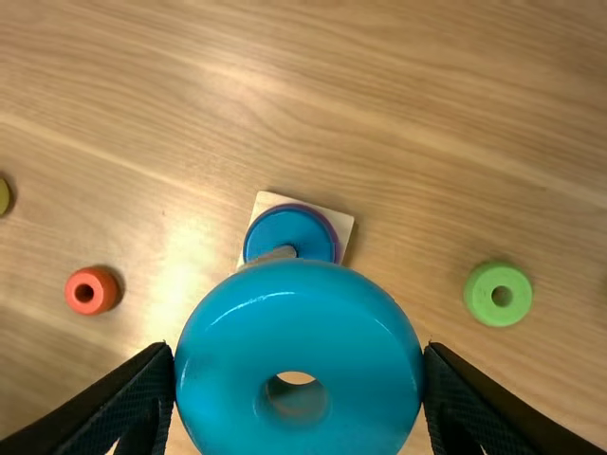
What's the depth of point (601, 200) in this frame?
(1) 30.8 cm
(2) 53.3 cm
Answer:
1
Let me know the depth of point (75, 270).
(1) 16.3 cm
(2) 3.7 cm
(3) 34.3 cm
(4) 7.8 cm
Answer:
3
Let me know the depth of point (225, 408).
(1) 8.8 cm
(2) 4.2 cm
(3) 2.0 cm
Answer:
1
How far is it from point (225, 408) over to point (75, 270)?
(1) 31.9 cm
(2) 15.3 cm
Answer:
1
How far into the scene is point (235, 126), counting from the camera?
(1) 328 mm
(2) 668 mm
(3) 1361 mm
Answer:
1
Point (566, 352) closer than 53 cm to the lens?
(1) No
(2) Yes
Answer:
2
